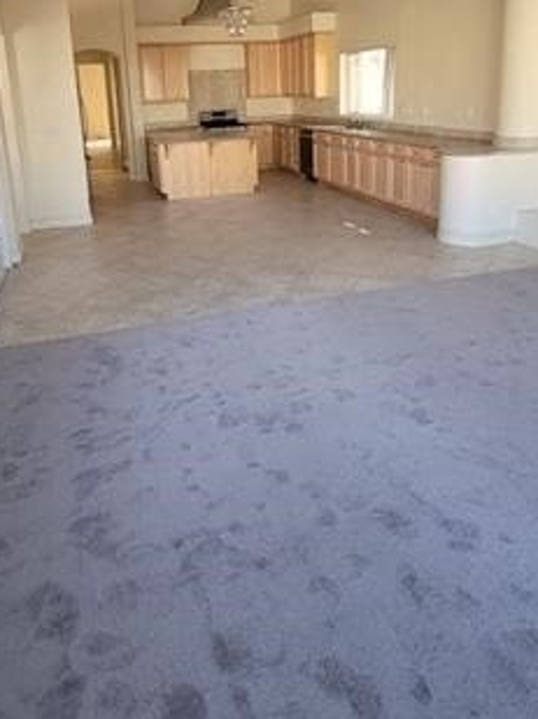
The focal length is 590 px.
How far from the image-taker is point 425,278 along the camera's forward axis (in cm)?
477

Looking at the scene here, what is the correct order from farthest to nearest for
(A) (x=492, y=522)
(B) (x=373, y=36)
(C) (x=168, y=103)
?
(C) (x=168, y=103) → (B) (x=373, y=36) → (A) (x=492, y=522)

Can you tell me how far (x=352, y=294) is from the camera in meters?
4.47

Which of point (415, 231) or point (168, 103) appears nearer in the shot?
point (415, 231)

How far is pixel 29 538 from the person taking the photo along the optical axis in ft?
7.55

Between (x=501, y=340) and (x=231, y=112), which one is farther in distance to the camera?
(x=231, y=112)

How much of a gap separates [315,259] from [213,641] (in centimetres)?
384

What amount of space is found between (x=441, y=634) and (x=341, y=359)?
1.76m

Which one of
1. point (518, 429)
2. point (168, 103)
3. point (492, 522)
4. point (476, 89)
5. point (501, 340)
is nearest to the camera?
point (492, 522)

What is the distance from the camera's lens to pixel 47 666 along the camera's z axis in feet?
6.11

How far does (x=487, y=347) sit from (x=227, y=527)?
2034mm

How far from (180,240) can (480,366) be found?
358 cm

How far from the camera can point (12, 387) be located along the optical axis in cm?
331

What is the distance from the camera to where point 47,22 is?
5.90 meters

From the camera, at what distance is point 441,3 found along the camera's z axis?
6093 millimetres

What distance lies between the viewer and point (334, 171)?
802 centimetres

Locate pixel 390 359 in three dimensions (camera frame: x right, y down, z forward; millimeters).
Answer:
(688, -45, 3495)

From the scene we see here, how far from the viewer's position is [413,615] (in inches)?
78.2

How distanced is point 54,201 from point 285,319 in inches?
162

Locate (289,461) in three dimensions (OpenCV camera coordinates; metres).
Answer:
(0.08, 0.39, 2.66)

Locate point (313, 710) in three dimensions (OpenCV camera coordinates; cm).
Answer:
(11, 85, 174)

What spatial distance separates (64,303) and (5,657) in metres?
3.02
